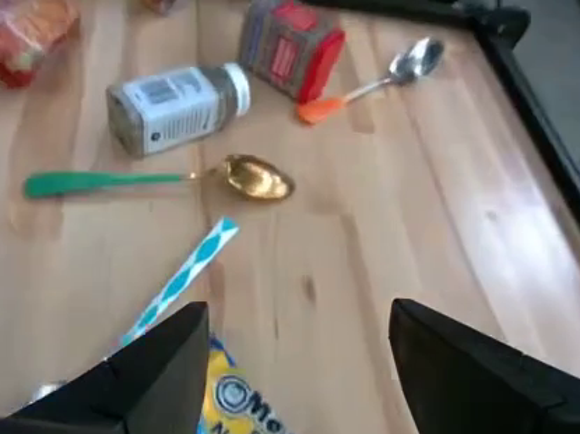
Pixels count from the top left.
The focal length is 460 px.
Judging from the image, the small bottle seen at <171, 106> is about 11.3cm long.
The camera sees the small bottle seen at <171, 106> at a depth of 33.6cm.
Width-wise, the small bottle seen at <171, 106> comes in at 5.2cm.
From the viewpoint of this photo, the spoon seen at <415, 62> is 47.0cm away.
